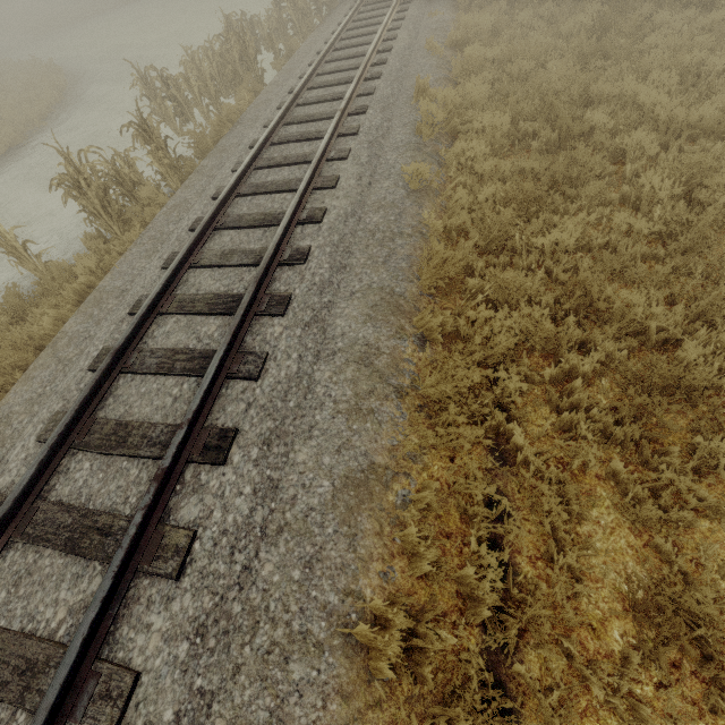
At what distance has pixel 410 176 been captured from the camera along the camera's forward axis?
600cm

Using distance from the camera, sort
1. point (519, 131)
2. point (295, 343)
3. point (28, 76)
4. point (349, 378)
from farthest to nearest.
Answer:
point (28, 76), point (519, 131), point (295, 343), point (349, 378)

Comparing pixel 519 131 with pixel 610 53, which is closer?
pixel 519 131

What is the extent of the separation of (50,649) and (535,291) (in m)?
5.83

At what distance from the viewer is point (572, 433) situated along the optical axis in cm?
373

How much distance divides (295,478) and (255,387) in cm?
115

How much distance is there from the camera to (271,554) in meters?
3.17

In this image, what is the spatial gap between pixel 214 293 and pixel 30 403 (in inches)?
111

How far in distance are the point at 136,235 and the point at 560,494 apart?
8.17m

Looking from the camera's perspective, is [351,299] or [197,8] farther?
[197,8]

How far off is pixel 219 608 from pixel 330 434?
1.70m

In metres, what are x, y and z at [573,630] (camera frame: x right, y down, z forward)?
(1.70, 2.16, 2.92)

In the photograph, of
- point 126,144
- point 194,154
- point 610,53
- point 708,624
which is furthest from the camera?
point 126,144

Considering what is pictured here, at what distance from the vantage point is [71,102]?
56.5 feet

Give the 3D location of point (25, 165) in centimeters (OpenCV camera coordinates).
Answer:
(-1217, -710, 1309)

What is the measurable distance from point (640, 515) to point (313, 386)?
325 centimetres

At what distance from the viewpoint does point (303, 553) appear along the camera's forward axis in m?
3.13

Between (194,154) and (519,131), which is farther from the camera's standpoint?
(194,154)

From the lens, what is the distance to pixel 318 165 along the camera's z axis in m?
6.74

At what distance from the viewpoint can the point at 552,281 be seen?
508 cm

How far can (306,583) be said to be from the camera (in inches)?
118

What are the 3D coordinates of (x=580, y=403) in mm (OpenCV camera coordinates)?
(2249, 426, 3738)

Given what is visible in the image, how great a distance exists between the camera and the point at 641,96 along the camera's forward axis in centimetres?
635
